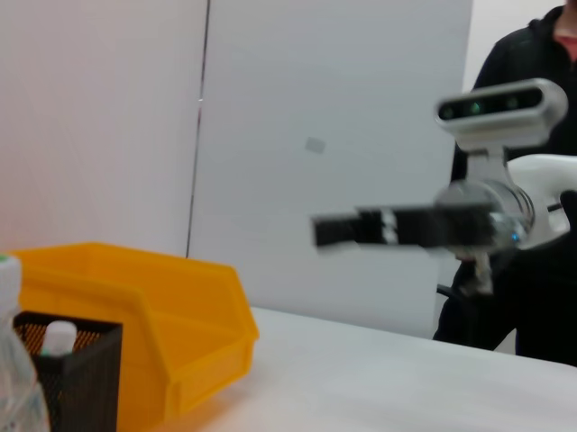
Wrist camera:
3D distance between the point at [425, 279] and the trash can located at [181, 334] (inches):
16
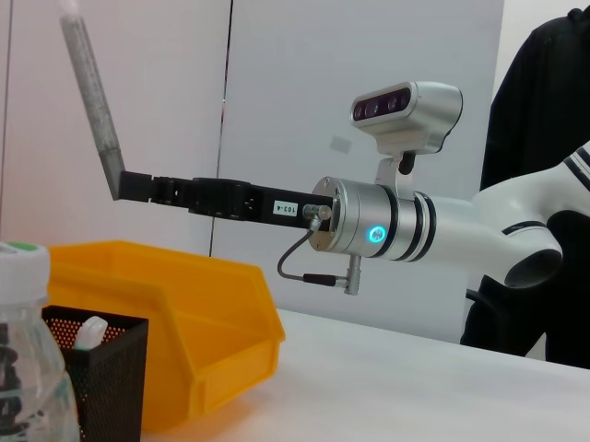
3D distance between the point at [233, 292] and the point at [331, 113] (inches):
16
